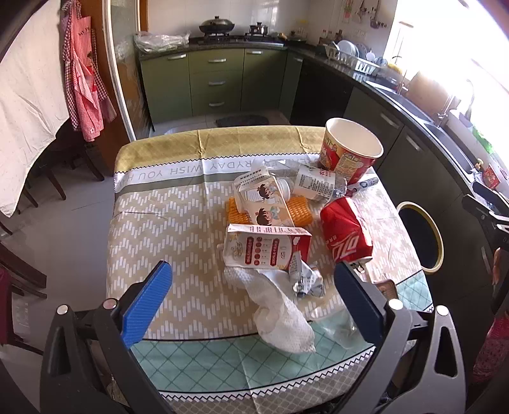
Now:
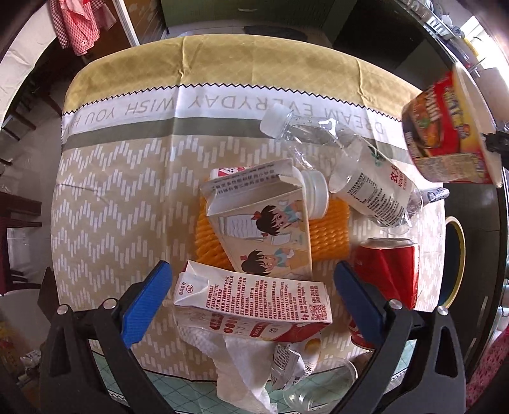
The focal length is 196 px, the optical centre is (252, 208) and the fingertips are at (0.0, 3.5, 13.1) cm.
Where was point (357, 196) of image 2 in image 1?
[304, 185]
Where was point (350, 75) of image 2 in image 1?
[293, 138]
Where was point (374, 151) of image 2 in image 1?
[309, 166]
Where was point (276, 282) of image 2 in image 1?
[276, 228]
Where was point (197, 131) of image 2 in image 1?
[218, 180]
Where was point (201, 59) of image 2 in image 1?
[210, 143]
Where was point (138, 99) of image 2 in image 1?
[177, 166]
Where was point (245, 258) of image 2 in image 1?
[257, 214]
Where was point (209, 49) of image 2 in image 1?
[214, 137]
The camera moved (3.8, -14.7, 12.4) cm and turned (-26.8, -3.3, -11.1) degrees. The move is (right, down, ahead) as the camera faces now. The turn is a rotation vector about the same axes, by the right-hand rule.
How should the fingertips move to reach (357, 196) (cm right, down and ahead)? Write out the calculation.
Same point in image 1: (304, 185)
Lens distortion: noticeable, but triangulation still works here
Corrected for the turn = (304, 185) rotated by (26.8, 3.3, 11.1) degrees = (341, 92)
Disparity in y = 92 − 196 = -104 px
Pixels from centre = 92 − 208 = -116 px
Depth = (focal length × move down − pixels from centre × move ahead) ÷ disparity = (196 × (-14.7) − (-116) × 12.4) ÷ (-104) = (-2881.2 − (-1438.4)) ÷ (-104) = -1442.8 ÷ (-104) = 13.9 cm
Right of the camera ≈ 8.3 cm
Down from the camera ≈ -1.0 cm
From the fingertips = (right, down, depth) − fingertips = (8.3, -1.0, 13.9) − (0.0, 3.5, 13.1) = (8.3, -4.5, 0.8) cm
Would the fingertips close on that exact spot? no
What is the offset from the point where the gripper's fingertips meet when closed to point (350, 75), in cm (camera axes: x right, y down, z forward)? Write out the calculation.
Same point in image 1: (293, 138)
Lens distortion: too large to triangulate
Estimated depth ≈ 20.2 cm
Right of the camera ≈ 13.7 cm
Down from the camera ≈ -18.6 cm
From the fingertips = (right, down, depth) − fingertips = (13.7, -18.6, 20.2) − (0.0, 3.5, 13.1) = (13.7, -22.1, 7.1) cm
Would the fingertips close on that exact spot? no
